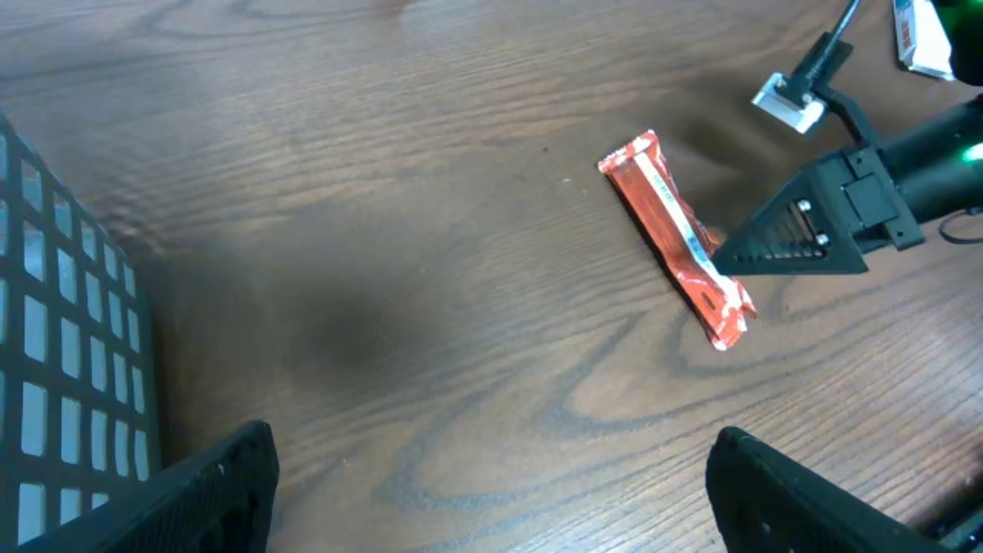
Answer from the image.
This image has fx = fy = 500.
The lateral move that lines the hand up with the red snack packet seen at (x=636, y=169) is 11.5 cm right.
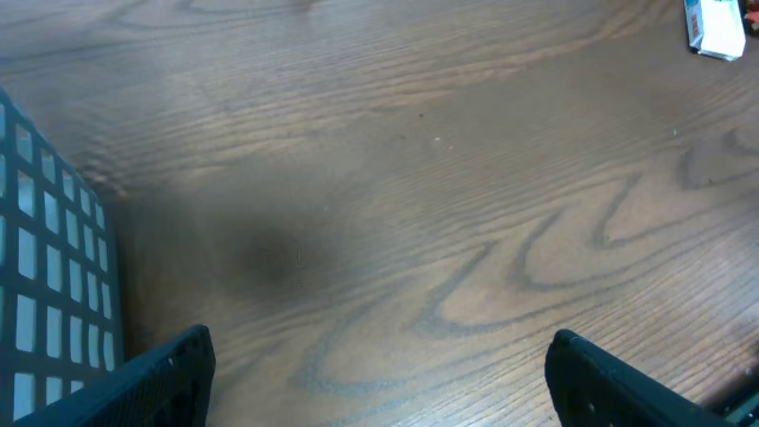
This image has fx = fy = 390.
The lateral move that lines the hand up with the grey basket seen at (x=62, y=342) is 16.8 cm left.
